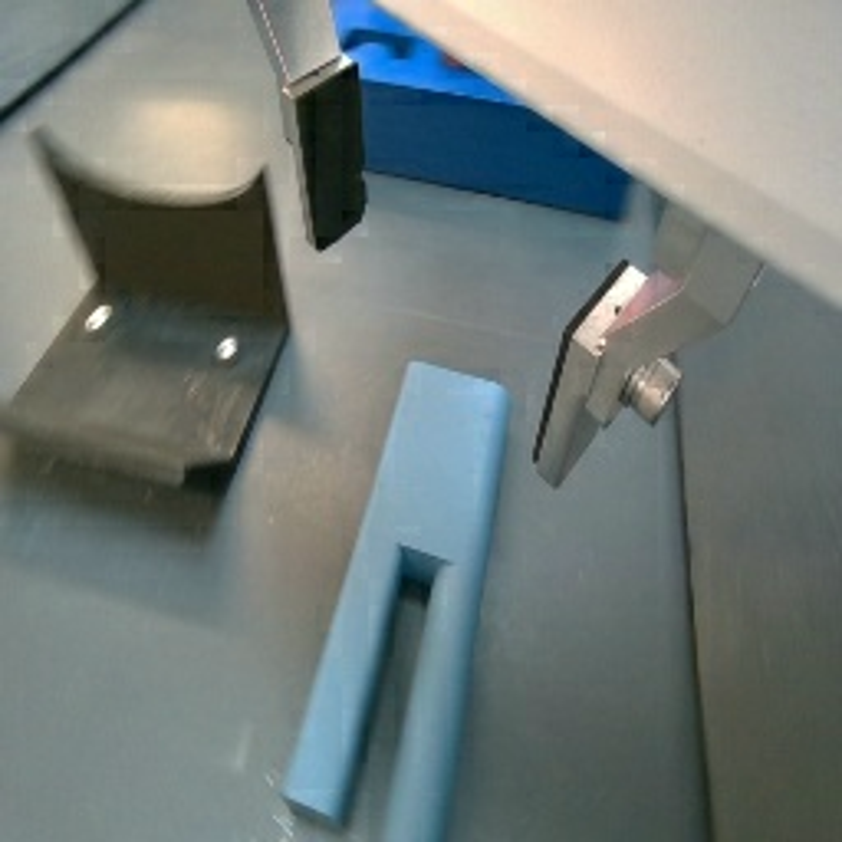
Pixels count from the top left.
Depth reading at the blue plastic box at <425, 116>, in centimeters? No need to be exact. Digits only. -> 33
